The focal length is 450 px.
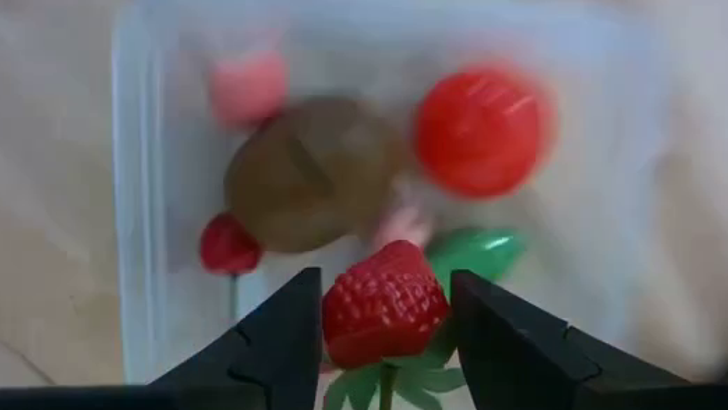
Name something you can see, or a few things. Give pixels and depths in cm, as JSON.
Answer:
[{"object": "strawberry", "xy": [385, 303], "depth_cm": 9.9}, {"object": "tupperware", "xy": [134, 170], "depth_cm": 18.7}, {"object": "red ball", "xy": [481, 127], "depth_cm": 17.1}]

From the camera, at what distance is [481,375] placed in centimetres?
8.8

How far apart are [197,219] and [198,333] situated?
0.054 m

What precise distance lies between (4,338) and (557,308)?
0.266m

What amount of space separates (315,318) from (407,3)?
16.3cm

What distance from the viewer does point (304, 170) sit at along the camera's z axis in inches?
7.40

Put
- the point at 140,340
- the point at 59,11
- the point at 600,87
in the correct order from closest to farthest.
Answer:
the point at 59,11, the point at 140,340, the point at 600,87

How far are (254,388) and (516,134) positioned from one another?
0.488 ft

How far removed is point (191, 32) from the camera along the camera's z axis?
0.183 m

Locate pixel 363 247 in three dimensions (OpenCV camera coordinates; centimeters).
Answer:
(0.0, 2.1, 22.1)

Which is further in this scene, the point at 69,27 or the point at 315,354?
the point at 69,27

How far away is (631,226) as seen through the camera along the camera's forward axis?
0.828 feet

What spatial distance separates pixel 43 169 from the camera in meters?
0.179

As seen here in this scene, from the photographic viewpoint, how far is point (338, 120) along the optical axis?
0.638 feet

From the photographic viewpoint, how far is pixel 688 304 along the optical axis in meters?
0.273

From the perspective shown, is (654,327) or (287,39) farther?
(654,327)

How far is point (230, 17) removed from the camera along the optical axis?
0.186 m

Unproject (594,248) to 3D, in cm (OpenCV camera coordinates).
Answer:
(12.6, 2.4, 24.9)
